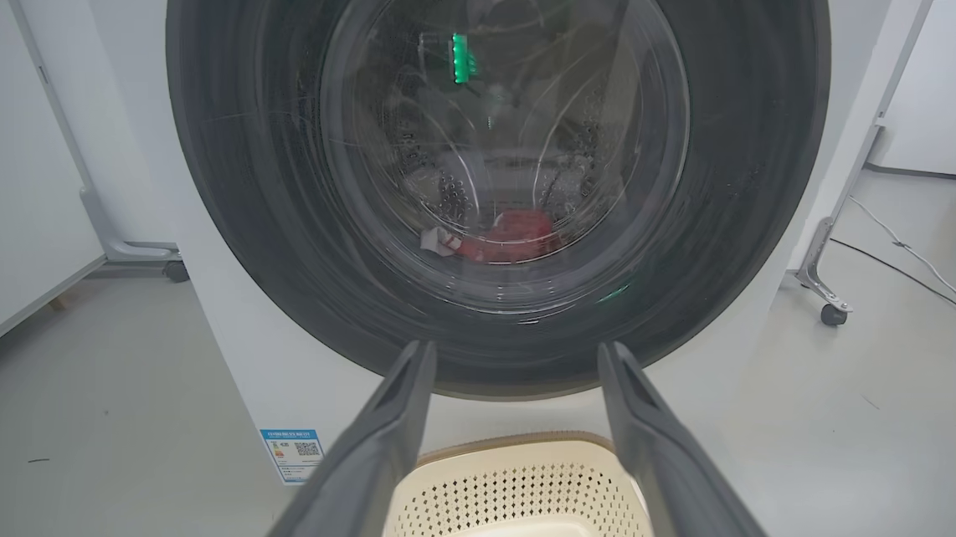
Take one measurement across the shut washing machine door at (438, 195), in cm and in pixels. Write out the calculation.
Physical size ≈ 44.0 cm
Endpoints: (201, 195), (793, 195)
Size in the image = 793 − 201 = 592 px
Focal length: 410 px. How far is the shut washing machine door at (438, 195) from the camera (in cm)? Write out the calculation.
Distance from the camera = focal length × physical size ÷ size in the image = 410 × 44.0 ÷ 592 = 30.5 cm
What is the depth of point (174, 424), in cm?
62.5
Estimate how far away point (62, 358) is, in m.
0.727
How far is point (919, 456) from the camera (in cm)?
66.6
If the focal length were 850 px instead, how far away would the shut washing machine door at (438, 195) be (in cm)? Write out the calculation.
Distance from the camera = focal length × physical size ÷ size in the image = 850 × 44.0 ÷ 592 = 63.2 cm
